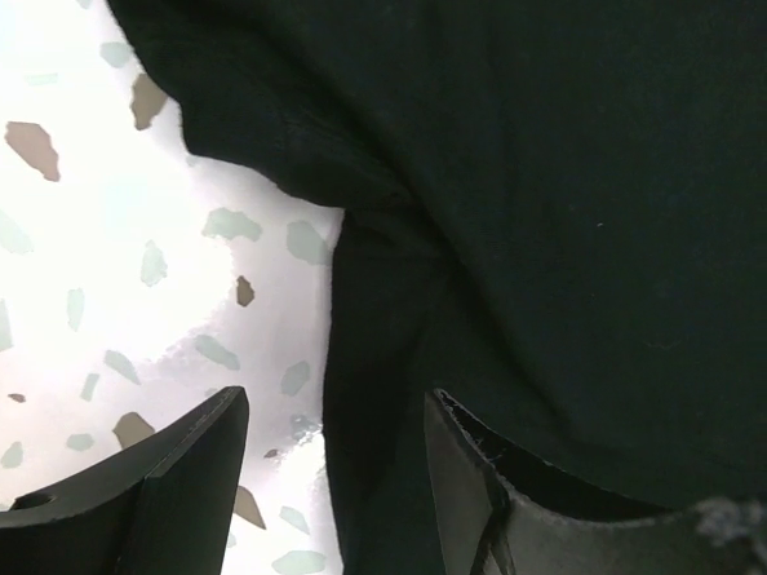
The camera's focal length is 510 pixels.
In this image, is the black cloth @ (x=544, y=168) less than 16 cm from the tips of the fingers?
yes
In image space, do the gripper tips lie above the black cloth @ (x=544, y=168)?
no
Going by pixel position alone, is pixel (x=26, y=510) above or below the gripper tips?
below
